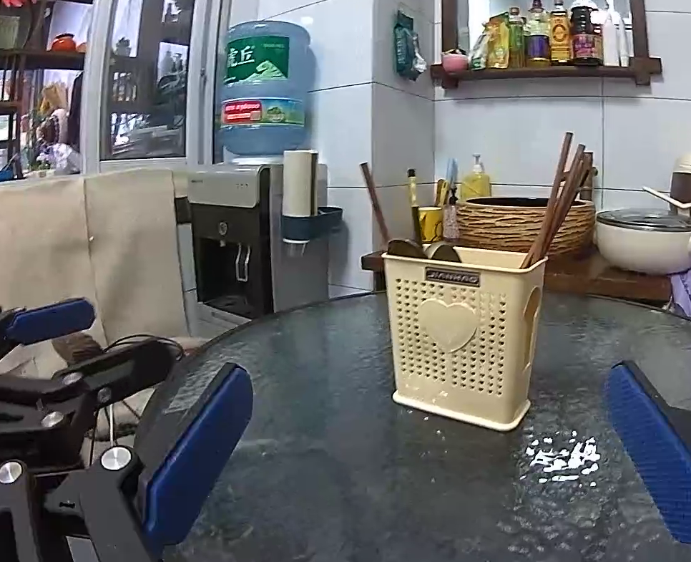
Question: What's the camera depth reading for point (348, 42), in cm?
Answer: 115.9

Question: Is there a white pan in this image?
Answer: Yes

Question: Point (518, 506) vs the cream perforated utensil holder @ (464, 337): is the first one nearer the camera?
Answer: Yes

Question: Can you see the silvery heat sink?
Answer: No

